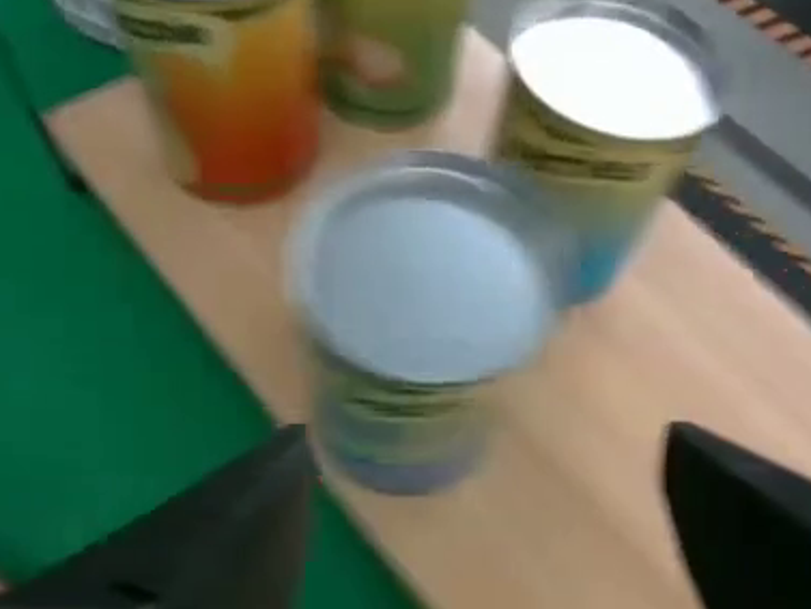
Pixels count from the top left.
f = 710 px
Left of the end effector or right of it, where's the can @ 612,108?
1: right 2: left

1: right

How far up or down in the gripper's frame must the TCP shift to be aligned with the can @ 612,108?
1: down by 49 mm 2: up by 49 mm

2: up by 49 mm

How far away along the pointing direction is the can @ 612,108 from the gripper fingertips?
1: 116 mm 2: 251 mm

1: 116 mm

